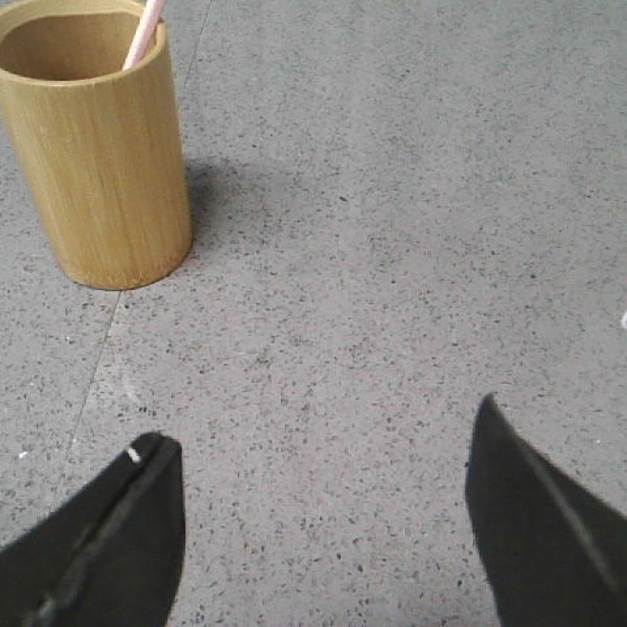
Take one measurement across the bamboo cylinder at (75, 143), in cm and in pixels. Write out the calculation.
True span ≈ 7.4 cm
Edges: (15, 151), (178, 132)
Apparent span = √((178 − 15)² + (151 − 132)²) = 164 px
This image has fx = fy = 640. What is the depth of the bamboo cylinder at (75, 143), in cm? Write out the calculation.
Distance = focal length × true span / apparent span = 640 × 7.4 / 164 = 28.9 cm
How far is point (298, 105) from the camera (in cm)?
48.1
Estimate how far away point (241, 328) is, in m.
0.350
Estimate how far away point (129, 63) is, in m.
0.303
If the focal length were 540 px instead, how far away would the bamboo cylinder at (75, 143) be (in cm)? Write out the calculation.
Distance = focal length × true span / apparent span = 540 × 7.4 / 164 = 24.4 cm
